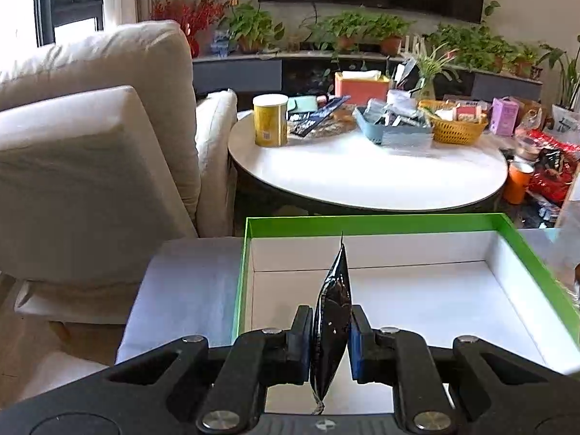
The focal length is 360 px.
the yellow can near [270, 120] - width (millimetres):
83
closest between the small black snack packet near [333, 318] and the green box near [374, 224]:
small black snack packet
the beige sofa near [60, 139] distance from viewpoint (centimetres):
31.1
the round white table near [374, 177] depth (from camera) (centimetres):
75.6
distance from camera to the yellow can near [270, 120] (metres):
0.831
